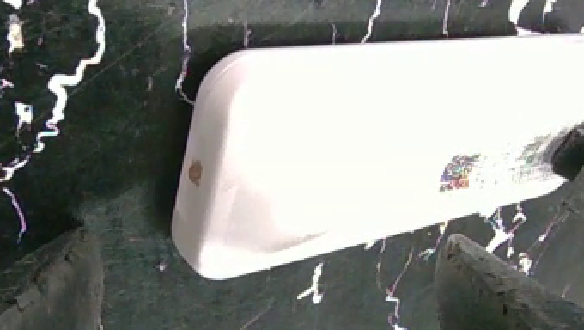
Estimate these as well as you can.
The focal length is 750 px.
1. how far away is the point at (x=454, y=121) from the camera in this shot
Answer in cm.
16.5 cm
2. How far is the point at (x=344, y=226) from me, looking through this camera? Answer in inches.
6.4 in
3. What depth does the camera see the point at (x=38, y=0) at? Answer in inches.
4.5 in
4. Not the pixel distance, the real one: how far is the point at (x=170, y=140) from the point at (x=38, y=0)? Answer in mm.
41 mm
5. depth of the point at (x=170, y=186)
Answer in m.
0.154 m
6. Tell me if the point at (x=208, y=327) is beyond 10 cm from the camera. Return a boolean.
True
